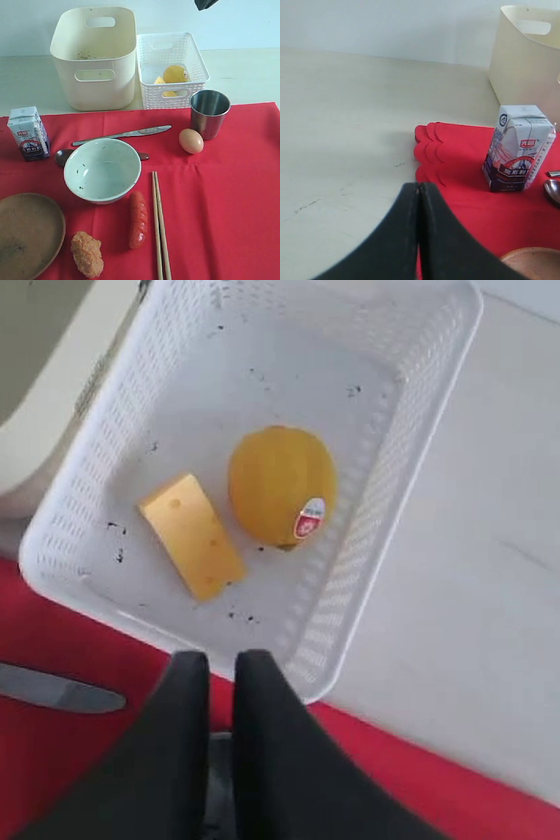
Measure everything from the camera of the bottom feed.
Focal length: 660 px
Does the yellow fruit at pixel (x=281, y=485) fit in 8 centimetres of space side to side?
yes

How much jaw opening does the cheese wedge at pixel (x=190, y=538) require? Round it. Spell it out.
three centimetres

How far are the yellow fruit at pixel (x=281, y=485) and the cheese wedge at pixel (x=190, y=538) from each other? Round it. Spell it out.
six centimetres

